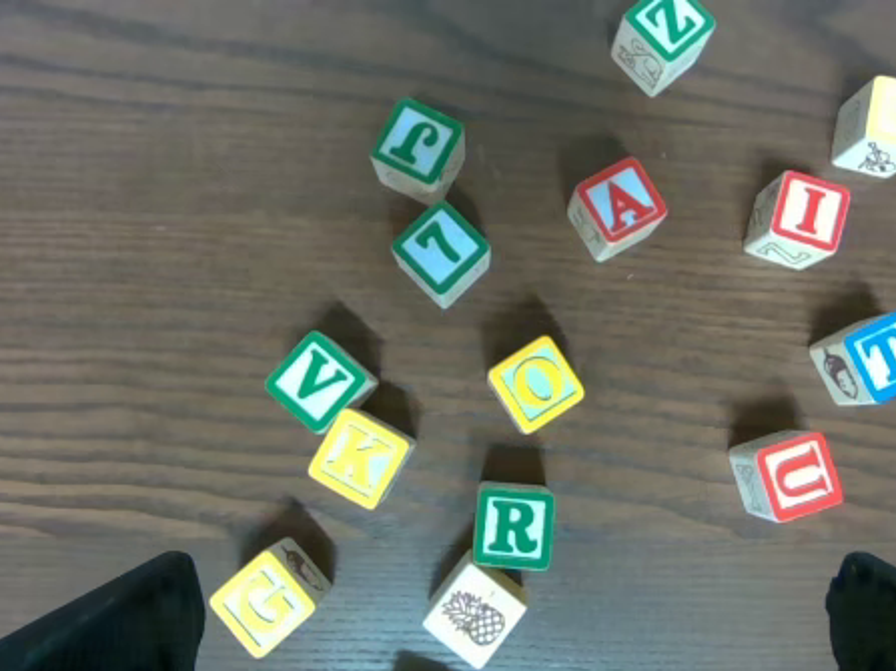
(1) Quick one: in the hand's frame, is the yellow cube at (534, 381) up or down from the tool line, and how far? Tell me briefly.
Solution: Move 4.9 cm down.
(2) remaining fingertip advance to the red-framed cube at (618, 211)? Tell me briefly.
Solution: About 19.7 cm, forward only.
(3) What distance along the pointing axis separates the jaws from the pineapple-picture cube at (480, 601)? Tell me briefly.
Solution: 11.3 cm or so.
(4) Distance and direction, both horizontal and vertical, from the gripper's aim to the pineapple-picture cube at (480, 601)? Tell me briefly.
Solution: Move the gripper 1.1 cm left and 12.1 cm down.
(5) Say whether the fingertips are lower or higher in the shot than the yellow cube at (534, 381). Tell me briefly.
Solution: The fingertips are lower in the shot.
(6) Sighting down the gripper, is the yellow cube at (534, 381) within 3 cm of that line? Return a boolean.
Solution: False
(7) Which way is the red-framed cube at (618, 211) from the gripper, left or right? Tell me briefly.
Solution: Pretty sure it's right.
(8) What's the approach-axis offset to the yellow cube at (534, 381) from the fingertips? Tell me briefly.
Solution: About 15.9 cm, forward only.
